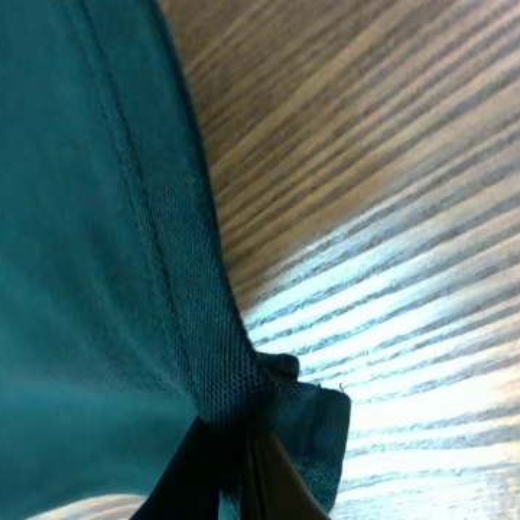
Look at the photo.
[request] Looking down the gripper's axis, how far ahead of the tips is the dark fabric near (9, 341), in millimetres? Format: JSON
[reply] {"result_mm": 127}
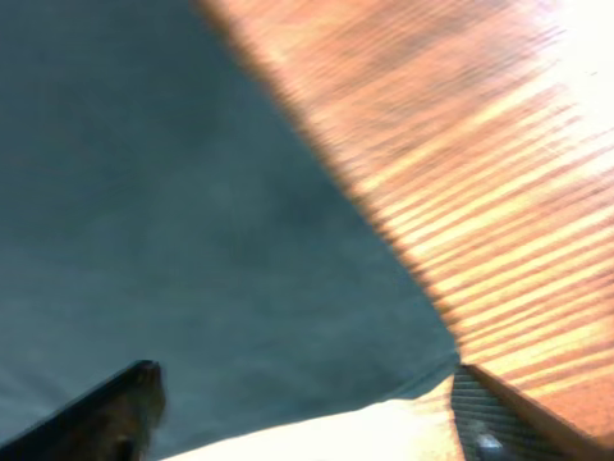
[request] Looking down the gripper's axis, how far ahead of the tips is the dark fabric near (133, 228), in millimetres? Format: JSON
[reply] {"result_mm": 45}
